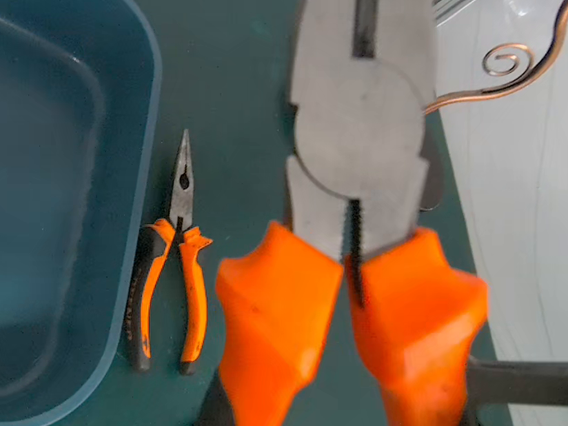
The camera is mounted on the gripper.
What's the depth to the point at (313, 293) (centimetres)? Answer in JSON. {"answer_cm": 8.5}
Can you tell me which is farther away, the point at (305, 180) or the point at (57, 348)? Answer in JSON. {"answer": "point at (57, 348)"}
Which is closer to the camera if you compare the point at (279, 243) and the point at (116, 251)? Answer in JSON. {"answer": "point at (279, 243)"}
